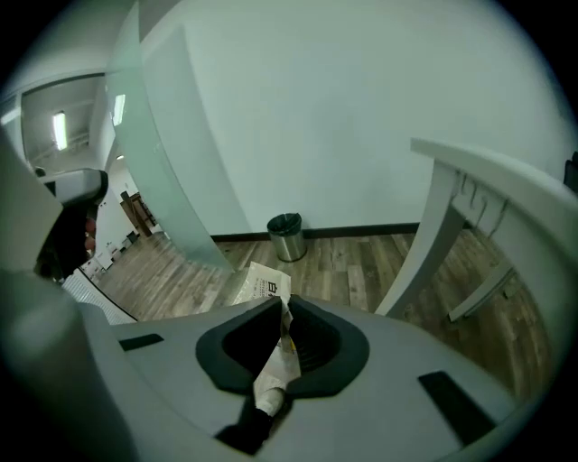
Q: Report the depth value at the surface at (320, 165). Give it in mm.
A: 814
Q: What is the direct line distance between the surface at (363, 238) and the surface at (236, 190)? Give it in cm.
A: 110.6
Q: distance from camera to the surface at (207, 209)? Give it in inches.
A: 49.5
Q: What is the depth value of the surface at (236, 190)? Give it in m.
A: 1.061
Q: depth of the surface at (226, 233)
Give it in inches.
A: 54.7
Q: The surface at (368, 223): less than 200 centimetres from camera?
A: yes
